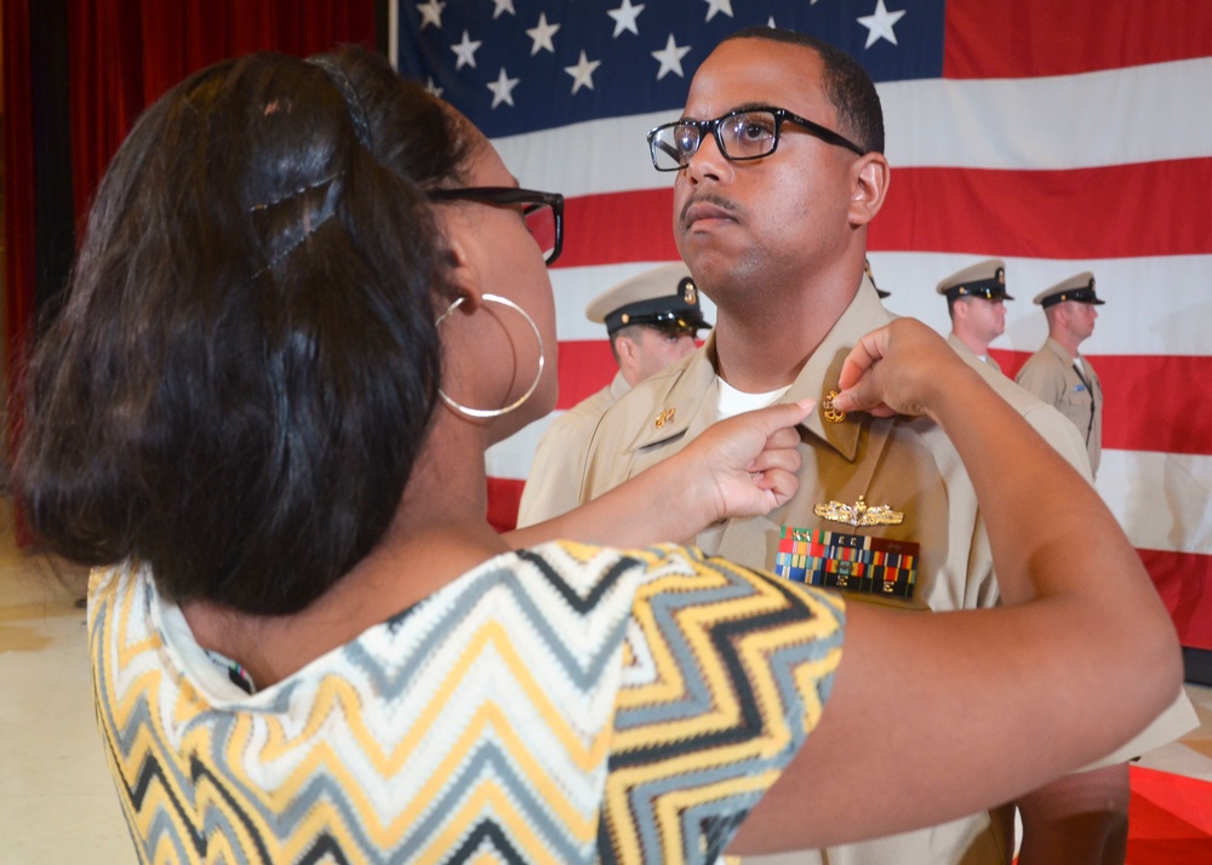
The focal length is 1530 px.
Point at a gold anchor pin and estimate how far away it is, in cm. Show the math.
Location: (858, 514)
Edges: (812, 509), (904, 517)
Apparent span = √((904 - 812)² + (517 - 509)²) = 92 px
True span ≈ 7.1 cm
Depth = focal length × true span / apparent span = 1530 × 7.1 / 92 = 118.1 cm
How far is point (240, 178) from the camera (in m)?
0.774
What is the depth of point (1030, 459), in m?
0.881
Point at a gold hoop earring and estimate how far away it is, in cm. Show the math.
Location: (537, 374)
Edges: (491, 417), (501, 297)
Apparent span = √((501 - 491)² + (417 - 297)²) = 120 px
True span ≈ 6.7 cm
Depth = focal length × true span / apparent span = 1530 × 6.7 / 120 = 85.4 cm
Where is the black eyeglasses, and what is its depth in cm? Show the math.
Location: (732, 136)
Edges: (650, 143), (858, 145)
Apparent span = √((858 - 650)² + (145 - 143)²) = 208 px
True span ≈ 17.3 cm
Depth = focal length × true span / apparent span = 1530 × 17.3 / 208 = 127.3 cm
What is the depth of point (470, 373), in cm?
84.8
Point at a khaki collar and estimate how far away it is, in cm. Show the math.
Location: (809, 383)
Edges: (627, 448), (893, 318)
Apparent span = √((893 - 627)² + (448 - 318)²) = 296 px
True span ≈ 25.0 cm
Depth = focal length × true span / apparent span = 1530 × 25.0 / 296 = 129.2 cm
